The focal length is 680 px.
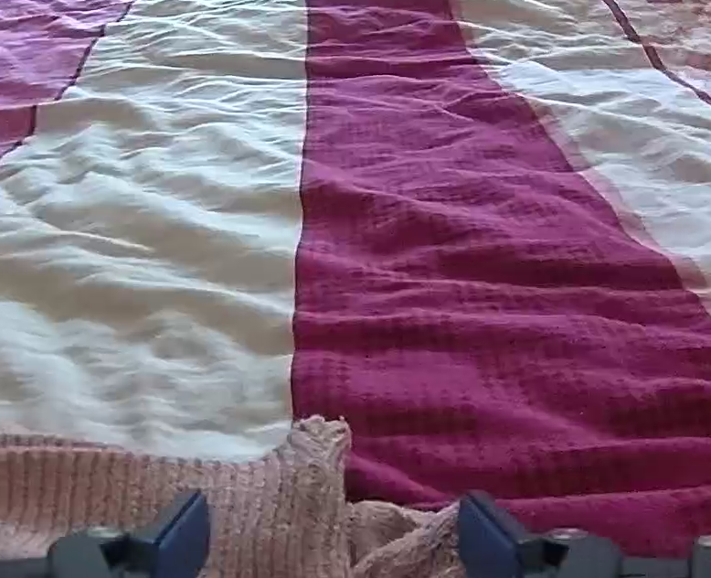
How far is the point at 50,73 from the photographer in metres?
0.772

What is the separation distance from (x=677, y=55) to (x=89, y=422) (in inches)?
29.59

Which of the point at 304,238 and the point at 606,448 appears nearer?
the point at 606,448

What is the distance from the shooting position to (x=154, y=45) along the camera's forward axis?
798 mm

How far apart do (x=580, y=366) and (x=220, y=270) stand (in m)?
0.181

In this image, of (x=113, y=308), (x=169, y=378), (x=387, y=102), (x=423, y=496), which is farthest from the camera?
(x=387, y=102)

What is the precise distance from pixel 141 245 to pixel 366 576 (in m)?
0.261

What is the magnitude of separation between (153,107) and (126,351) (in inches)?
14.59

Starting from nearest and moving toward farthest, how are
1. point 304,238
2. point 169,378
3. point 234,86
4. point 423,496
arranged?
point 423,496, point 169,378, point 304,238, point 234,86

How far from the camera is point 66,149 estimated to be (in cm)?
54.6

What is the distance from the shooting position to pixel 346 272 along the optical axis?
0.319 metres

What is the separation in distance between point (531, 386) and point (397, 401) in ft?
0.161

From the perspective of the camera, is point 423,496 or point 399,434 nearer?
point 423,496

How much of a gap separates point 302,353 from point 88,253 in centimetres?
16.0

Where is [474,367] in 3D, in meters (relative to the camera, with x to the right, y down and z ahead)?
(0.045, 0.029, 0.252)

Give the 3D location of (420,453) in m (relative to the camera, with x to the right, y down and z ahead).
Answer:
(0.021, 0.053, 0.215)

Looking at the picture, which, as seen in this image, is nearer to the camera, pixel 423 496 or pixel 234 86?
pixel 423 496

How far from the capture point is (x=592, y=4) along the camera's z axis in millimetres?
800

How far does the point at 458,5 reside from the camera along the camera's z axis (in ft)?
2.650

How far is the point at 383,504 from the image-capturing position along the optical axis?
179 mm

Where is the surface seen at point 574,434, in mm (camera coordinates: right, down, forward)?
(73, 47, 213)

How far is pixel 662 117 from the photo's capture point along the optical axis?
512 mm

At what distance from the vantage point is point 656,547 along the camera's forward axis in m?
0.166
